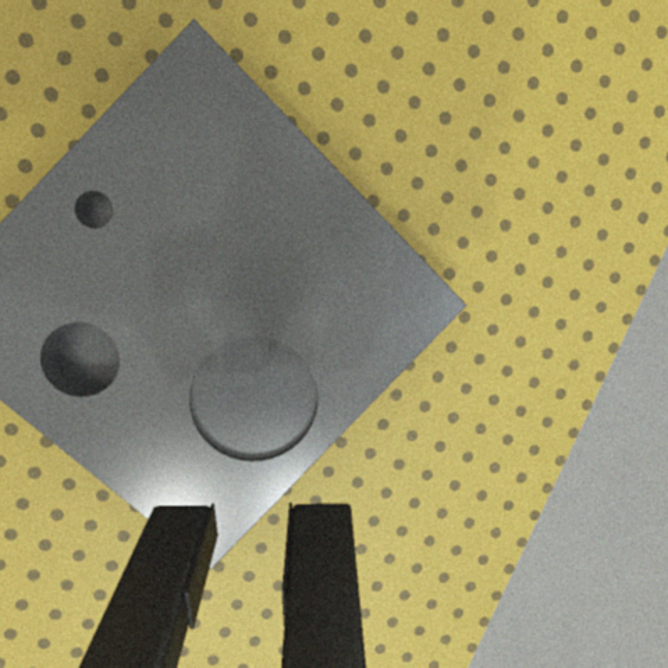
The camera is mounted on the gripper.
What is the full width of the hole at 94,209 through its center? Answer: 11mm
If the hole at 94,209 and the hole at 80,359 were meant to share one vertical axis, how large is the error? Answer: 46mm
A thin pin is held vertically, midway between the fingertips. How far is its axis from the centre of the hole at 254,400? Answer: 15mm
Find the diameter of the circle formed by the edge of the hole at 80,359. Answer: 24mm
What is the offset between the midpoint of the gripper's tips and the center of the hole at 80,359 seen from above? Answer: 62mm
